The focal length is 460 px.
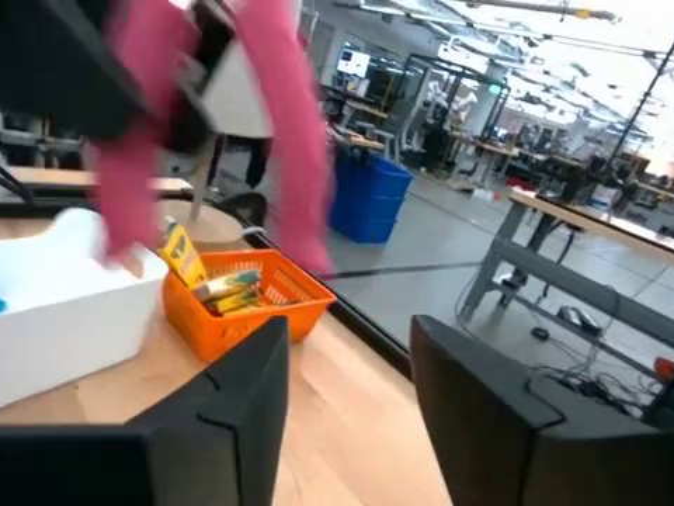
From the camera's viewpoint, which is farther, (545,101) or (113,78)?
(545,101)

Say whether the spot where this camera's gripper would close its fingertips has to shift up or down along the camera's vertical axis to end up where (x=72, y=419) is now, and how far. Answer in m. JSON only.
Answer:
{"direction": "down", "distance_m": 0.096}

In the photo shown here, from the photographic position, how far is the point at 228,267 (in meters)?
0.492

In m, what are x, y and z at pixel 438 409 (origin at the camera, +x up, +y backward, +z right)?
(-0.031, -0.090, 0.020)

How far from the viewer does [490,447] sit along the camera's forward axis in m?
0.071

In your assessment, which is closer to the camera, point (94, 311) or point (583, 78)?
point (94, 311)

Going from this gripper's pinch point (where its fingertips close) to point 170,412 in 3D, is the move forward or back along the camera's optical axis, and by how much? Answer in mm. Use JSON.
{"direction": "back", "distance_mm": 50}

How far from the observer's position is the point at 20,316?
0.855 ft

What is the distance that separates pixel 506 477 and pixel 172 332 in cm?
40.0

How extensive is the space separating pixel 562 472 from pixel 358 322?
18.92 inches

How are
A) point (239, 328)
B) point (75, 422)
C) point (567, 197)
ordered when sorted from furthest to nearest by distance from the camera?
point (567, 197), point (239, 328), point (75, 422)

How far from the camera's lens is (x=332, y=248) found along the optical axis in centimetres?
321.3

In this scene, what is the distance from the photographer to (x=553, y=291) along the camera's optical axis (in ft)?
10.107

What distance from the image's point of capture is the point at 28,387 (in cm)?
29.3

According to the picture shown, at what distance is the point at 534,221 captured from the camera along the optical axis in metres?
3.014

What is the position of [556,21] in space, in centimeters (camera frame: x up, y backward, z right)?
(228.0, -460.8, 215.8)

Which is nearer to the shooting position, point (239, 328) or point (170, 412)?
point (170, 412)

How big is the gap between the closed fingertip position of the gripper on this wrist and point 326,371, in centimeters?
35.5

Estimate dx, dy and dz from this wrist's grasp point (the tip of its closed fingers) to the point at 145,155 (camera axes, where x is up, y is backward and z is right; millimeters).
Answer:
(44, -5, -53)

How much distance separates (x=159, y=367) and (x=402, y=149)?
17.409 feet

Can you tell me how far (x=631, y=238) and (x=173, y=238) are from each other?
245.3cm

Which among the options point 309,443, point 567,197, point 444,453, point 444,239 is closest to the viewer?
point 444,453

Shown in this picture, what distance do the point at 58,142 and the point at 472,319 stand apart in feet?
8.052

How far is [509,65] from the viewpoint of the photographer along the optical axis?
16.311 ft

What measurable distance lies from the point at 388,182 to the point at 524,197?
3.508 ft

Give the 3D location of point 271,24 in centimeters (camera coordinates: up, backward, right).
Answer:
(5.3, -10.5, -1.5)

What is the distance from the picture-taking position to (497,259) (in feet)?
8.961
